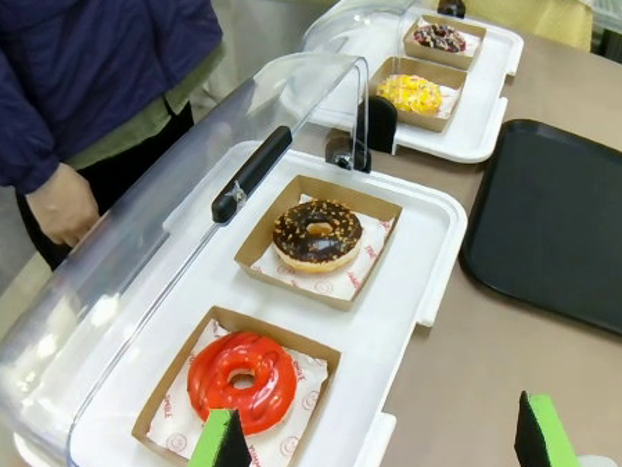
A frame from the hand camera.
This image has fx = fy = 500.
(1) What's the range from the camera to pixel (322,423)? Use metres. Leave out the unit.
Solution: 0.404
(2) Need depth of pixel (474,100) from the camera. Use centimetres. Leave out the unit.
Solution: 74.4
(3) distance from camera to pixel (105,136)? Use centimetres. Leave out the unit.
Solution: 66.9
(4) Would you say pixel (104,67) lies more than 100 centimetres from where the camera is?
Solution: nope
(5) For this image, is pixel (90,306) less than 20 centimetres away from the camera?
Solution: nope
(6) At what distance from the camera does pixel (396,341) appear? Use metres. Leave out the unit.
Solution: 0.457
